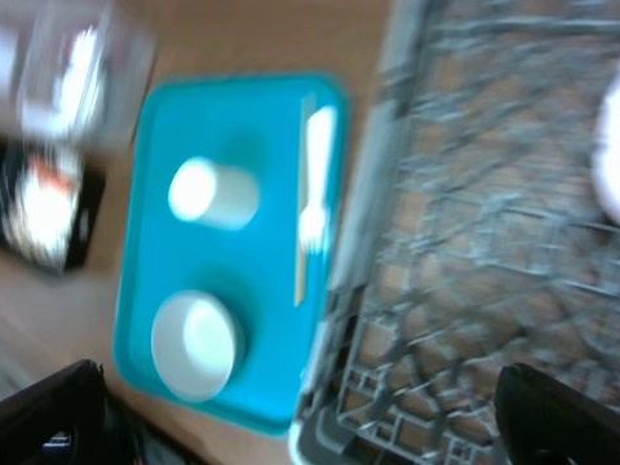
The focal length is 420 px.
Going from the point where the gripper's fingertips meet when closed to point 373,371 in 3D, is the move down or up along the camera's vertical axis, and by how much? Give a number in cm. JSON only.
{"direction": "down", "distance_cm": 10.9}

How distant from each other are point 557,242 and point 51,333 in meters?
0.717

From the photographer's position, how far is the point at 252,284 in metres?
0.506

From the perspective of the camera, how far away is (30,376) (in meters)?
0.680

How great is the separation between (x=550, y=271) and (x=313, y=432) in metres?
0.274

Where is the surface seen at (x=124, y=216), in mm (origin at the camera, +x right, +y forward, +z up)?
(-271, 604, 24)

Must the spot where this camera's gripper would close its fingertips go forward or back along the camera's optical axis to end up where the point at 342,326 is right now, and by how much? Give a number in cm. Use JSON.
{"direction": "forward", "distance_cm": 33.2}

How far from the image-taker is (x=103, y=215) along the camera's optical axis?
623 millimetres

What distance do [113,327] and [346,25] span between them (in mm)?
516

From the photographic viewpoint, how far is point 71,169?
0.642m

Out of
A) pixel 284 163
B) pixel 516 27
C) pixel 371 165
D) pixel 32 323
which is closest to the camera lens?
pixel 371 165

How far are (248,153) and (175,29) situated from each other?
226 millimetres

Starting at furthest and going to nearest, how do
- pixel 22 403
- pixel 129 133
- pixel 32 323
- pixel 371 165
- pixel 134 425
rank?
pixel 32 323
pixel 129 133
pixel 134 425
pixel 371 165
pixel 22 403

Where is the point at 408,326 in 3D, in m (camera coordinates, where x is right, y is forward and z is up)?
(0.098, 0.420, -0.093)

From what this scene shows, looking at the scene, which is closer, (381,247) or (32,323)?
(381,247)

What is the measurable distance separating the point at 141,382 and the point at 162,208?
0.787 ft

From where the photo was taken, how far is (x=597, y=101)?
0.364 m

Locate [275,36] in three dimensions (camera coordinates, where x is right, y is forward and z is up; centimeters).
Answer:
(-4.2, 51.0, 24.0)

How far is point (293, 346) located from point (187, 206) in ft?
0.649

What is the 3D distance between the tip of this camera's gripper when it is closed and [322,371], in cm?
35.6

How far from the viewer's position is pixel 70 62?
640 millimetres

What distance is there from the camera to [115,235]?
0.611 m

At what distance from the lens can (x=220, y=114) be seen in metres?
0.537

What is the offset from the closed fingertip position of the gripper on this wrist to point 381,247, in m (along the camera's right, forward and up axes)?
(0.075, 0.334, 0.019)

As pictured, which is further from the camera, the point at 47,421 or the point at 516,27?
the point at 516,27

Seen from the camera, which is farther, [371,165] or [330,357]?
[330,357]

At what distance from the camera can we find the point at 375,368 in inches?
17.05
